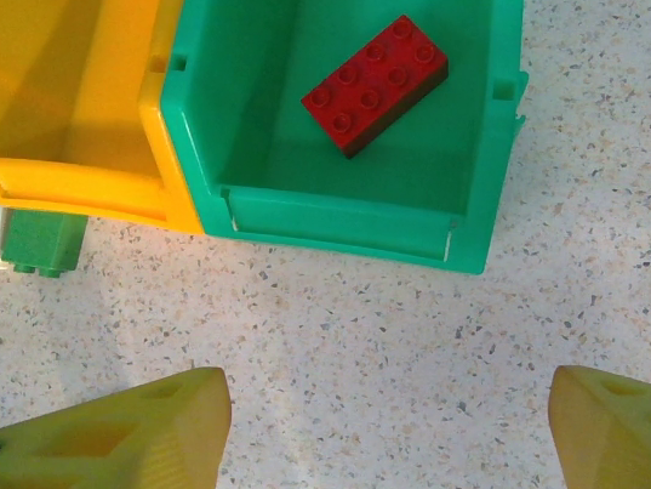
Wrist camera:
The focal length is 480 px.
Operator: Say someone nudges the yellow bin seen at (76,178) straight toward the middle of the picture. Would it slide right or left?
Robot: Right
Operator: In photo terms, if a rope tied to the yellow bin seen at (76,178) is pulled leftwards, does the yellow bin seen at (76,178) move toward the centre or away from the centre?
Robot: Away from the centre
